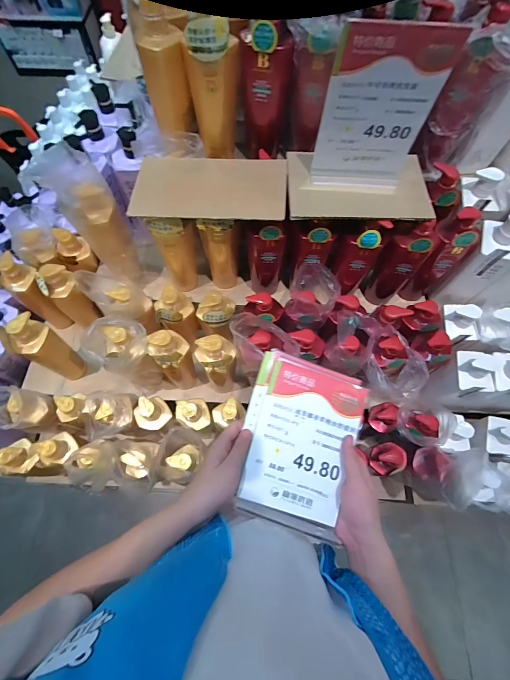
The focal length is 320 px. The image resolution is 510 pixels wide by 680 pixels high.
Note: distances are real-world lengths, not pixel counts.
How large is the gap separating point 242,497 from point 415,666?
235 mm

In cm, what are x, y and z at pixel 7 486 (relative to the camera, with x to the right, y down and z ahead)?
(-101.9, 60.2, 132.6)

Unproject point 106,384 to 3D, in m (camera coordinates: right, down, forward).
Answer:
(-0.378, 0.114, 0.820)

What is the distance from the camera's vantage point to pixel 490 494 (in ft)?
2.178

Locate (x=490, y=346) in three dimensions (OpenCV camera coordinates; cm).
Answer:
(48.0, 1.4, 65.5)

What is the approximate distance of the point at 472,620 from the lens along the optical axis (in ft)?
4.460

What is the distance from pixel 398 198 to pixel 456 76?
20.3cm

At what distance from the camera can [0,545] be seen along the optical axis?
1.402 m

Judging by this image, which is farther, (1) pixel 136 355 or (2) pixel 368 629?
(1) pixel 136 355

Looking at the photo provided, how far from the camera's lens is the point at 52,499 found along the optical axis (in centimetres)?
141.6

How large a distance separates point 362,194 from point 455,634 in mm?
1822

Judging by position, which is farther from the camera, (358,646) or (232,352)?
(232,352)

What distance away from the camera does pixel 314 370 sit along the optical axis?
1.619ft

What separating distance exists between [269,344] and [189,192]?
1.000ft

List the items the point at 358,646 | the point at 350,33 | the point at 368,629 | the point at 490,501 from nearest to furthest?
the point at 358,646
the point at 368,629
the point at 350,33
the point at 490,501

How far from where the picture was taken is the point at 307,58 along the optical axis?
50.5 cm

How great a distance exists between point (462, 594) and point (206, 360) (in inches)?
63.21

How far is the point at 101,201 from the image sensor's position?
0.576 meters

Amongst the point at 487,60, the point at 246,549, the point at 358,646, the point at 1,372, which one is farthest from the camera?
the point at 1,372

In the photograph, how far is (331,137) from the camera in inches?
19.86

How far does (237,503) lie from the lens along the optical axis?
429mm

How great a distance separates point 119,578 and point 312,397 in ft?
1.070

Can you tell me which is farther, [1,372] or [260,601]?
[1,372]
